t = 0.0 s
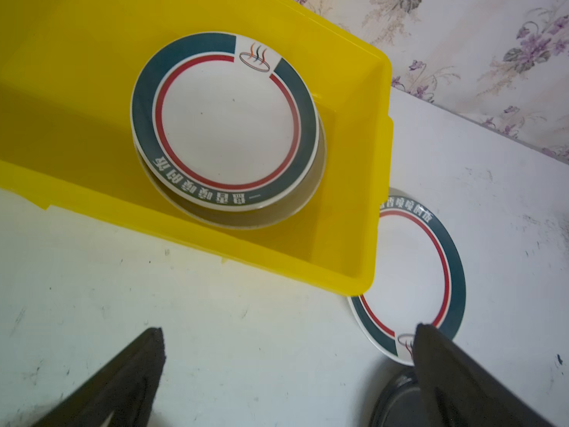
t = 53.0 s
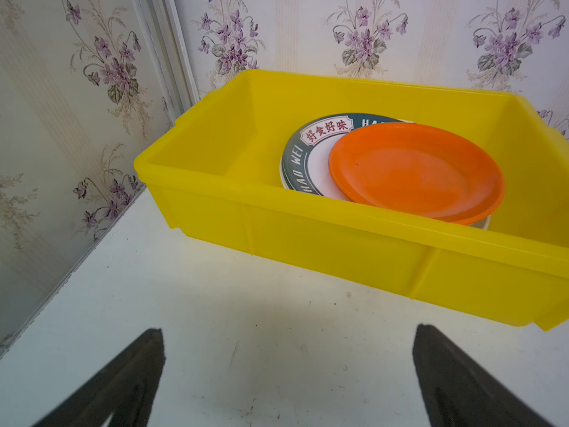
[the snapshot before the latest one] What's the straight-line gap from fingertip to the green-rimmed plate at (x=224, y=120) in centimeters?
I'd put it at 22.0 cm.

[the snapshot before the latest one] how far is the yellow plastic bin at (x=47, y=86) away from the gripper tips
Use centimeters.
The fingertips are 31.2 cm from the yellow plastic bin at (x=47, y=86).

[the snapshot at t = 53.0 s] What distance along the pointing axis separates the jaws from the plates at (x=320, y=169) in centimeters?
I'd say 19.5 cm.

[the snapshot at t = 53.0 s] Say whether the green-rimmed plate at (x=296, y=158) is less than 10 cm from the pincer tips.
no

